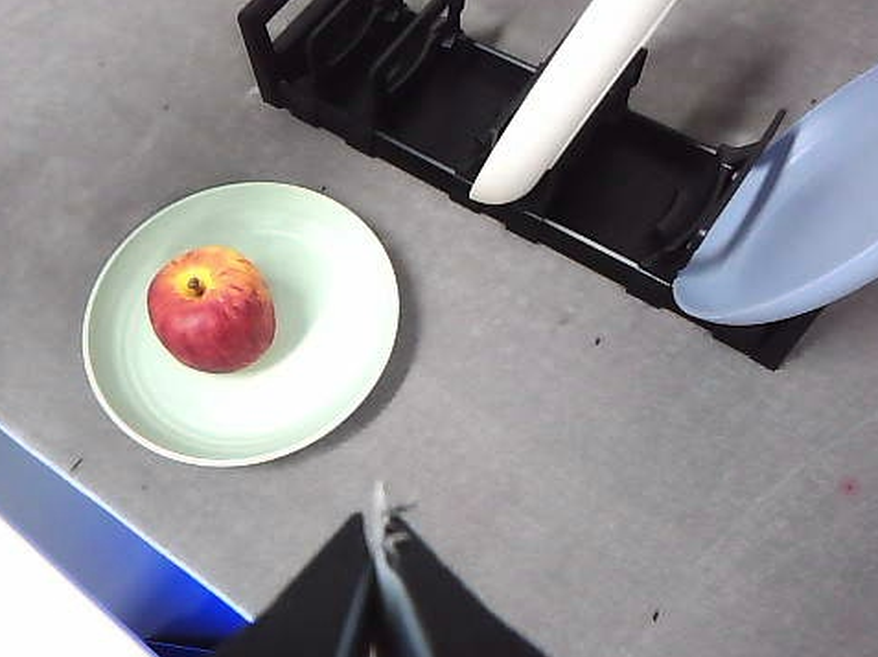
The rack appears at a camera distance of 0.525 m.
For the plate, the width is 0.197 m.
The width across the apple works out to 0.070 m.
